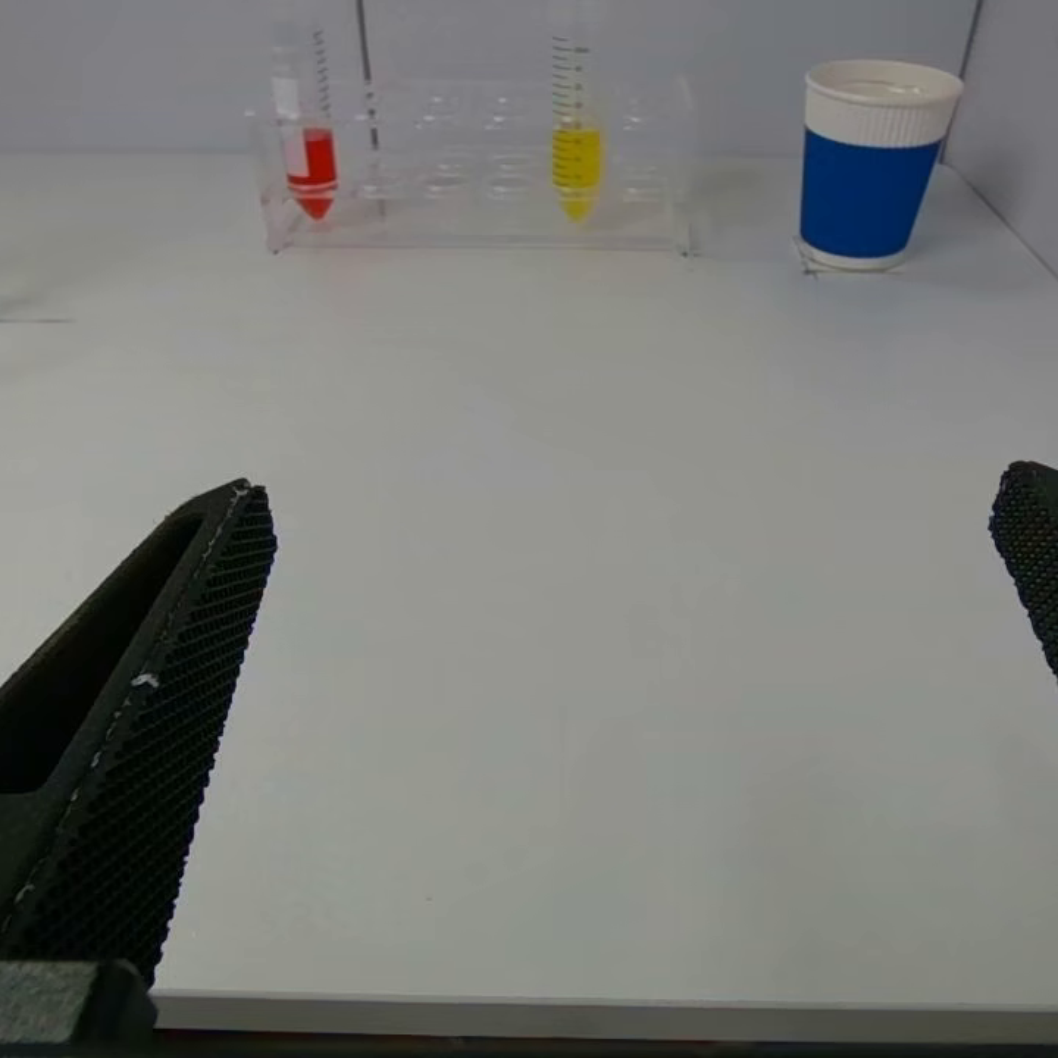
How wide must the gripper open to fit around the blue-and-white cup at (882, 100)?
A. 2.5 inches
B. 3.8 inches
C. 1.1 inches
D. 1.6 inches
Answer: A.
